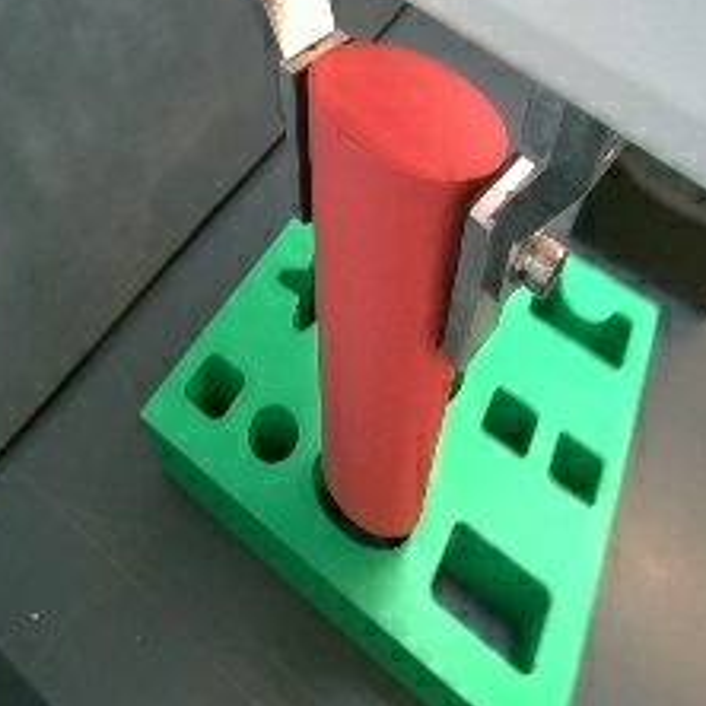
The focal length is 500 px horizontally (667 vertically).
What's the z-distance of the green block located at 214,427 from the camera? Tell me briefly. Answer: 26.3 cm or so.
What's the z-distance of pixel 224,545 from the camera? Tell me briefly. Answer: 28.5 cm or so.
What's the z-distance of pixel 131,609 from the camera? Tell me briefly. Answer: 26.6 cm or so.
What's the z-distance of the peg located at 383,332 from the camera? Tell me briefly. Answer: 14.4 cm or so.
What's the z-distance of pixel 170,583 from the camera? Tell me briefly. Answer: 27.4 cm or so.
